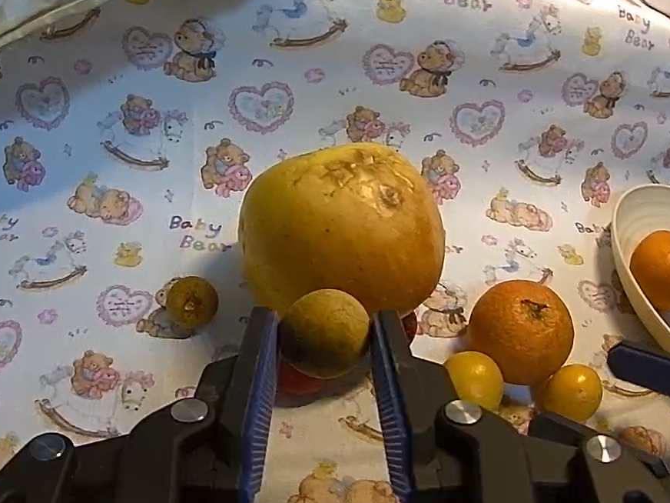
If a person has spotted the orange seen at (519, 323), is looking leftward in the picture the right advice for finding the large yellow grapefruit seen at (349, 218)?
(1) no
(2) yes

(2) yes

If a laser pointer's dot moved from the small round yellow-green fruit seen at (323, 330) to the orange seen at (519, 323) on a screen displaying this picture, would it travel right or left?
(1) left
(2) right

(2) right

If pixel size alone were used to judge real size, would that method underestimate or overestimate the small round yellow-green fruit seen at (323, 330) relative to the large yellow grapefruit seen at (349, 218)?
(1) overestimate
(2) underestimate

(1) overestimate

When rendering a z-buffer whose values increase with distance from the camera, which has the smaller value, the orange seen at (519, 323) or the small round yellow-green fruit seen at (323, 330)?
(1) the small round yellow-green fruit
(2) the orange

(1) the small round yellow-green fruit

